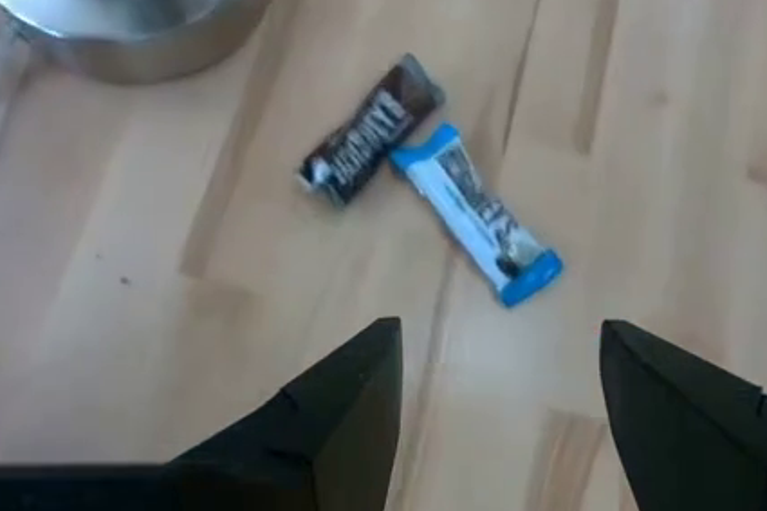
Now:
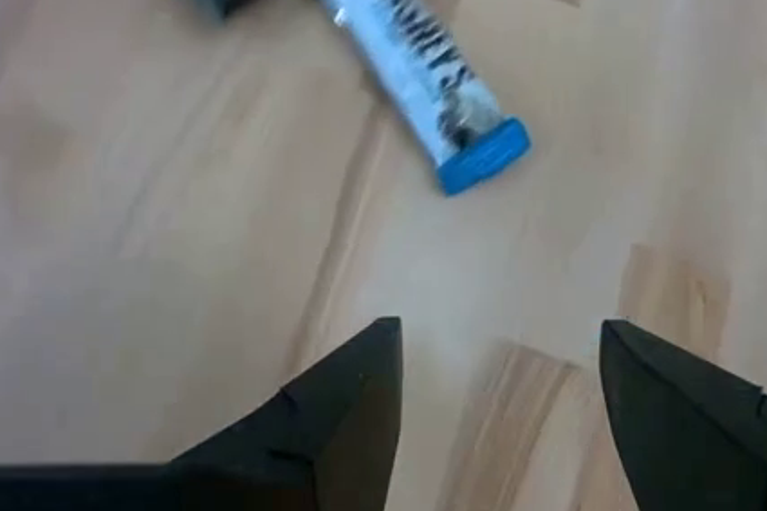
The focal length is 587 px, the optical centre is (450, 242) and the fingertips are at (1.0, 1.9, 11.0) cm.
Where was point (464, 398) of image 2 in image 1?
[531, 455]
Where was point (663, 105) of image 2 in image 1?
[660, 221]
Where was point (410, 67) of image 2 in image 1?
[474, 225]
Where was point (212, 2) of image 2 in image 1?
[337, 196]
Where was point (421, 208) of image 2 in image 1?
[490, 320]
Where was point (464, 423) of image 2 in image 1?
[531, 482]
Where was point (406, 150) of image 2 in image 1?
[475, 279]
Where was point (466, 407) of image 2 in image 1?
[532, 464]
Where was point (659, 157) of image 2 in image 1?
[660, 262]
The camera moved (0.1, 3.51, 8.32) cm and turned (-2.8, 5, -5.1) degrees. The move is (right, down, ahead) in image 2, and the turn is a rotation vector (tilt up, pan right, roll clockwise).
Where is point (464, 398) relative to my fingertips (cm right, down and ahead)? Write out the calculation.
Same point in image 1: (531, 455)
Lens distortion: small
Corrected for the turn = (531, 455) rotated by (2.8, -5, 5.1) degrees = (461, 426)
Parallax in y = 426 - 398 = 28 px
Pixels from centre = 426 - 242 = 184 px
Depth = (focal length * move down - pixels from centre * move ahead) / parallax = (587 * 3.51 - 184 * 8.32) / 28 = (2060.37 - 1530.88) / 28 = 529.49 / 28 = 18.9 cm
Right of the camera = (x - centre x) * depth / focal length = (464 - 450) * 18.9 / 587 = 0.5 cm
Down from the camera = (y - centre y) * depth / focal length = (398 - 242) * 18.9 / 587 = 5.0 cm
Offset = (right, down, depth) - fingertips = (0.5, 5.0, 18.9) - (1.0, 1.9, 11.0) = (-0.5, 3.1, 7.9) cm
Between the fingers? no
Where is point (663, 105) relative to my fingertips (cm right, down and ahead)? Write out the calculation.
Same point in image 1: (660, 221)
Lens distortion: small
Corrected for the turn = (660, 221) rotated by (2.8, -5, 5.1) degrees = (607, 209)
Parallax in y = 209 - 105 = 104 px
Pixels from centre = 209 - 242 = -33 px
Depth = (focal length * move down - pixels from centre * move ahead) / parallax = (587 * 3.51 - (-33) * 8.32) / 104 = (2060.37 - (-274.56)) / 104 = 2334.93 / 104 = 22.5 cm
Right of the camera = (x - centre x) * depth / focal length = (663 - 450) * 22.5 / 587 = 8.2 cm
Down from the camera = (y - centre y) * depth / focal length = (105 - 242) * 22.5 / 587 = -5.3 cm
Offset = (right, down, depth) - fingertips = (8.2, -5.3, 22.5) - (1.0, 1.9, 11.0) = (7.2, -7.2, 11.5) cm
Between the fingers? no
